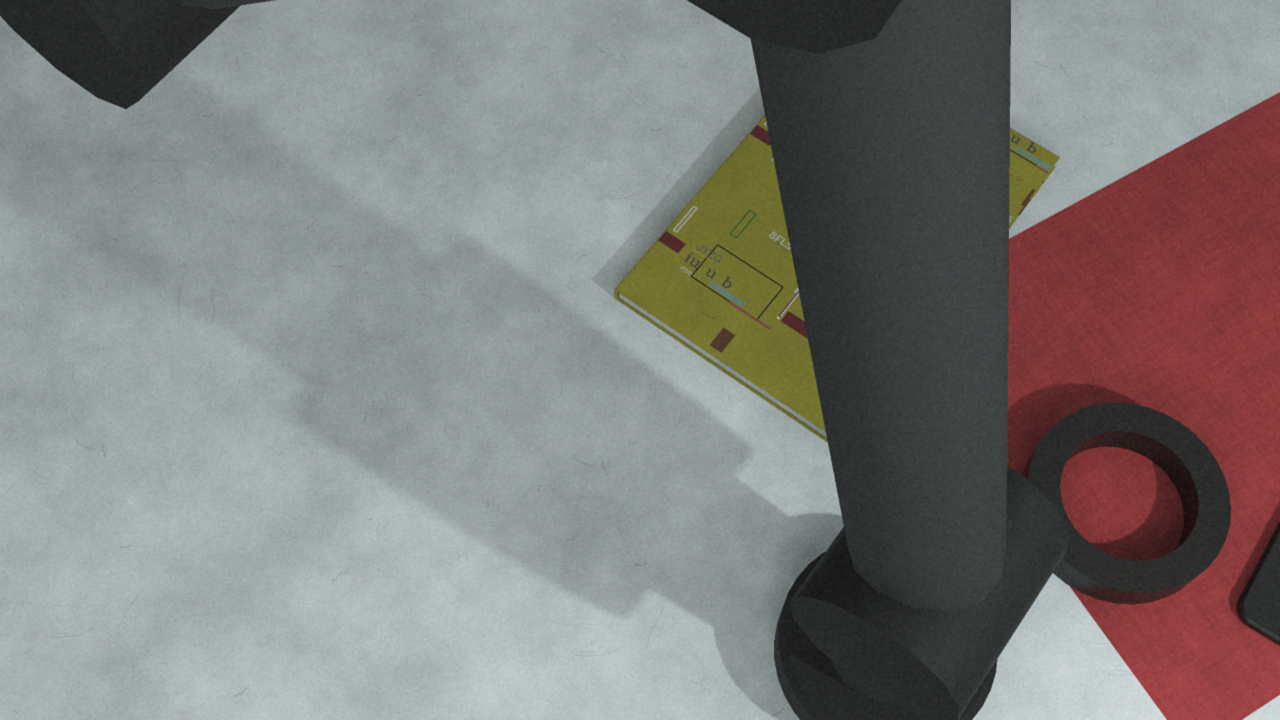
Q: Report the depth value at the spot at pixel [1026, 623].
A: about 804 mm
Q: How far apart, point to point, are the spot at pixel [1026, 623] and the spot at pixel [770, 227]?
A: about 277 mm
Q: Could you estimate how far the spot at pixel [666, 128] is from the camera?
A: about 940 mm
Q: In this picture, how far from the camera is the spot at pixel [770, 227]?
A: about 895 mm
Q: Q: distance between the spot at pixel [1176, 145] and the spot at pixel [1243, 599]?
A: about 300 mm
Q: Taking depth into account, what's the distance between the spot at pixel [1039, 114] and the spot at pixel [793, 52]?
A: about 634 mm
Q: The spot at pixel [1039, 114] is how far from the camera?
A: about 946 mm
